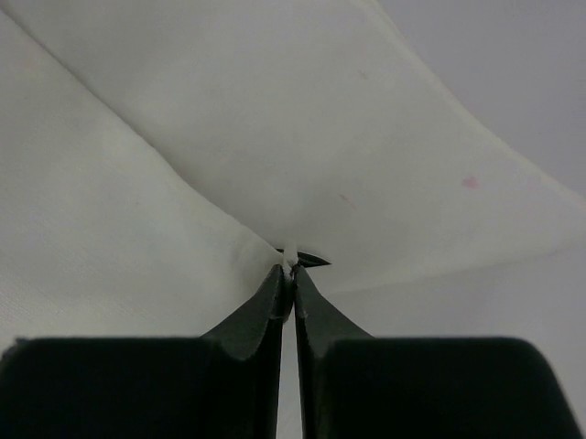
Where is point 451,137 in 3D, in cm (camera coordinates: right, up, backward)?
(10.5, 5.4, -23.3)

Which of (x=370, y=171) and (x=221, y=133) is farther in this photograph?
(x=370, y=171)

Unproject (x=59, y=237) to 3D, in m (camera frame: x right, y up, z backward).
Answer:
(-0.111, -0.008, -0.170)

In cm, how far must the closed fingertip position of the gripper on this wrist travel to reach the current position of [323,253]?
6.3

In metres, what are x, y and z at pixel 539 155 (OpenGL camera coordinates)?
(0.179, 0.047, -0.256)

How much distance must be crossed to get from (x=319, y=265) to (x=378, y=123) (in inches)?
3.66

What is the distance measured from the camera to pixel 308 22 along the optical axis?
20.2 centimetres

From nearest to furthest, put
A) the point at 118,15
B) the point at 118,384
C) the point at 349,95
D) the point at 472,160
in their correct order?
the point at 118,384 → the point at 118,15 → the point at 349,95 → the point at 472,160

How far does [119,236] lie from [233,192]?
6.1 cm

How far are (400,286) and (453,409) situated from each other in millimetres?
204

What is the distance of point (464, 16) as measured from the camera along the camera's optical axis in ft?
0.765

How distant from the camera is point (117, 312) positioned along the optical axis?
17.8cm

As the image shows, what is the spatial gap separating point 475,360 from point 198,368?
2.5cm

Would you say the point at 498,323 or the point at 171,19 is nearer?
the point at 171,19

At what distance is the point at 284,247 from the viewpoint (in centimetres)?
20.0

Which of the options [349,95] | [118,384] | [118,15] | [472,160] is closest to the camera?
[118,384]

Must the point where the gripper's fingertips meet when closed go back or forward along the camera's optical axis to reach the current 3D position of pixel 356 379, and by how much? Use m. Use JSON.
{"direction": "back", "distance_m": 0.117}

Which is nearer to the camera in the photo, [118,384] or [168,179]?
[118,384]

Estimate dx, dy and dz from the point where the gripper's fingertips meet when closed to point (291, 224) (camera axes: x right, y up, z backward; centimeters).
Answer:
(0.2, 1.8, -5.3)

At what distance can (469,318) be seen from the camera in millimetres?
241

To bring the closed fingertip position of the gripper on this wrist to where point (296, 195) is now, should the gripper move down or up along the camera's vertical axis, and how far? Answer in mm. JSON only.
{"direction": "up", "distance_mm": 35}

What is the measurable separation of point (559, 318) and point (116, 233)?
0.310m

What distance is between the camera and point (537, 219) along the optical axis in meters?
0.257

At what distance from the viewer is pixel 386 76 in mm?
218

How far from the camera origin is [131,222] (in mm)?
178

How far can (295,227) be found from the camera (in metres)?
0.203

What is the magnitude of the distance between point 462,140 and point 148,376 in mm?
249
